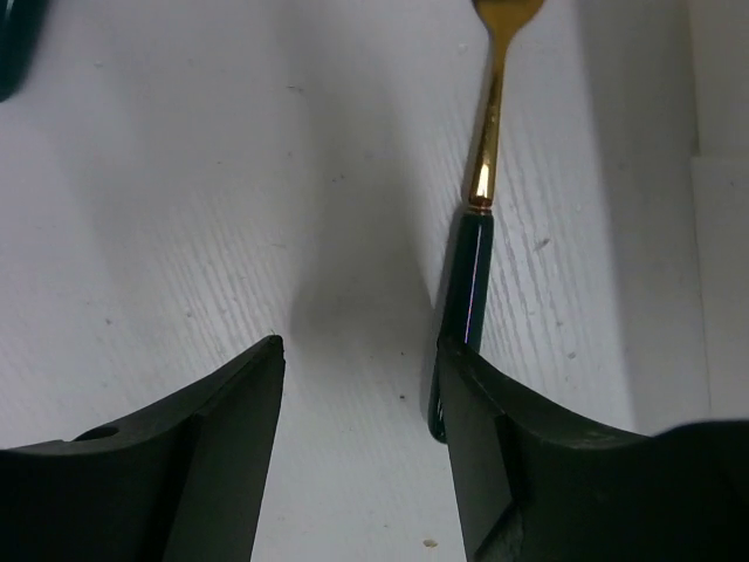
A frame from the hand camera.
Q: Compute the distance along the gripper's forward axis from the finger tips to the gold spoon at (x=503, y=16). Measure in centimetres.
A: Roughly 5.9 centimetres ahead of the tips.
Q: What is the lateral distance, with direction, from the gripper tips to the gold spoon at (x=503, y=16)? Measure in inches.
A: Estimate: 1.6 inches right.
